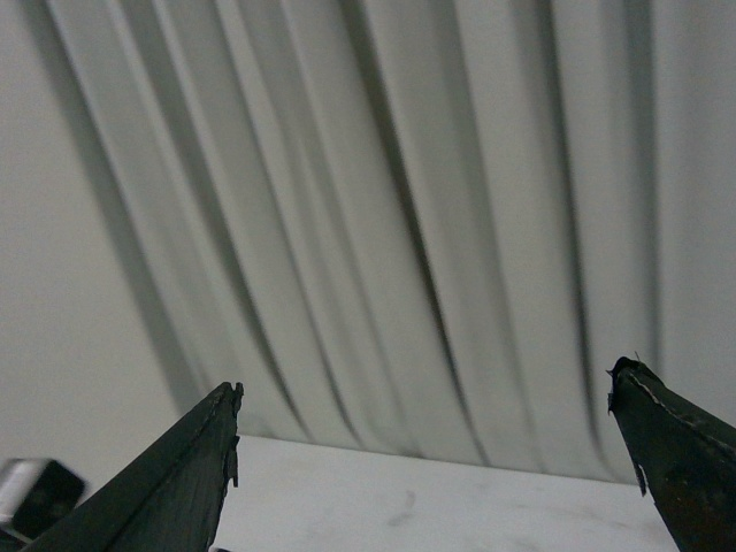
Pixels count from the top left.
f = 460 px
Which is farther out, point (453,406) or point (202,526)? Answer: Point (453,406)
Which is farther out, point (282,246) or point (452,282)? Answer: Point (282,246)
Which is farther out, point (403,466) or point (421,27)? Answer: Point (403,466)
If I'm looking through this camera, how far away is point (243,138)? Answer: 658 millimetres
How far would I have to move to get from point (421,27) to point (243,138) in a straight line? Answer: 306 millimetres
